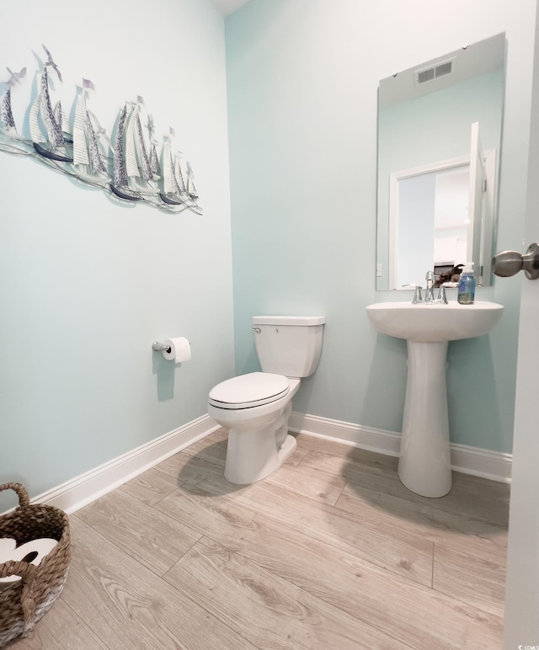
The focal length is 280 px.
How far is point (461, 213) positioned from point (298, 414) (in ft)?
4.31

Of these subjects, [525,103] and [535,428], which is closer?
[535,428]

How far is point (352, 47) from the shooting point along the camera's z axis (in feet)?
4.45

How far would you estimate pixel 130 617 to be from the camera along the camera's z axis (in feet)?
2.39

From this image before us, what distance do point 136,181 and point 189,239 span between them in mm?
376

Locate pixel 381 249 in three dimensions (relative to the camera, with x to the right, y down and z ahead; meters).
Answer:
(0.56, -0.37, 1.38)

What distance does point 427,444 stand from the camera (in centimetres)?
112

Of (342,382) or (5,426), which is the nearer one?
(5,426)

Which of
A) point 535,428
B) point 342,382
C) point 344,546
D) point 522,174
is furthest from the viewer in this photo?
point 342,382

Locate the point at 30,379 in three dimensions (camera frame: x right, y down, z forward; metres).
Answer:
(-0.86, 0.20, 1.00)

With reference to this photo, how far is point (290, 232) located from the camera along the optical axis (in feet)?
5.33

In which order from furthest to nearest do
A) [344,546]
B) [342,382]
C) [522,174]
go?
[342,382] > [522,174] > [344,546]

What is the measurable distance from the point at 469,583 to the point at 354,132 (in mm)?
1811

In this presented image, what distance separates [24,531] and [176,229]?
1.37 metres

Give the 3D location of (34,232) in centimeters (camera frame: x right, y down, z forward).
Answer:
(-84, -33, 99)

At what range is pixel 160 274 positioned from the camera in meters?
1.42

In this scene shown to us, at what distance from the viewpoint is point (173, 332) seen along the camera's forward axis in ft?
4.93

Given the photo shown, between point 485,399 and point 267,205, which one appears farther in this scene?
point 267,205

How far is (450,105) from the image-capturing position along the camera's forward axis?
1.21 m

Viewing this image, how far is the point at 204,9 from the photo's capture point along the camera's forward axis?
1.61 meters

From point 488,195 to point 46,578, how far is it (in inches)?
76.9

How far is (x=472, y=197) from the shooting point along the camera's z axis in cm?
117

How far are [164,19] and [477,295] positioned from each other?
202cm
